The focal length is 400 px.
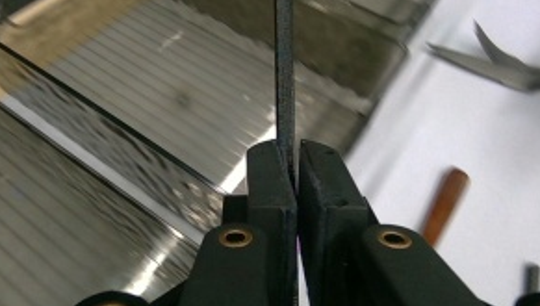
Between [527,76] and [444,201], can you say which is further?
[527,76]

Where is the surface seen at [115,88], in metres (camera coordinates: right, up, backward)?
(-0.121, 0.051, -0.311)

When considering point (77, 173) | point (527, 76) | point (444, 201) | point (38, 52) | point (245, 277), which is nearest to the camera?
point (245, 277)

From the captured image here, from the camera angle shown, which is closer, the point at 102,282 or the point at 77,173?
the point at 77,173

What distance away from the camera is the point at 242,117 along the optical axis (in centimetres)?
30.5

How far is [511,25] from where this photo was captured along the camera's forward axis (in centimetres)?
40.1

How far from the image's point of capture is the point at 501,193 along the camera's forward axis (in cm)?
29.8

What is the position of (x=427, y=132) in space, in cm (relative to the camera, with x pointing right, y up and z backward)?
(12.5, 1.6, -32.3)

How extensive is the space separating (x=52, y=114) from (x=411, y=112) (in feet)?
0.885

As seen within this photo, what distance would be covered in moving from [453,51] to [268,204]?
0.352m

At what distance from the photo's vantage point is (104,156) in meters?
0.261

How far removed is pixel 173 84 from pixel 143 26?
2.87 inches

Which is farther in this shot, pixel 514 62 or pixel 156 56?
pixel 514 62

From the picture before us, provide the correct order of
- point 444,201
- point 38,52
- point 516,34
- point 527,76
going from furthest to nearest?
point 516,34, point 527,76, point 38,52, point 444,201

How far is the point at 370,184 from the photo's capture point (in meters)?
0.291

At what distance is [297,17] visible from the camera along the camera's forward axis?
29.6cm

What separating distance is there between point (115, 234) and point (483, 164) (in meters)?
0.269

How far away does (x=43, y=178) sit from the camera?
0.860 ft

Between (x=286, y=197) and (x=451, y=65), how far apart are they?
340 mm

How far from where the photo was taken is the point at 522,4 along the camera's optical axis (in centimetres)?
42.1

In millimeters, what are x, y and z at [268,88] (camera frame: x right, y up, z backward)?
(-2, 52, -323)

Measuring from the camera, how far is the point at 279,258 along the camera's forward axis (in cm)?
8.1

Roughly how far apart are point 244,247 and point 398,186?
24.4cm
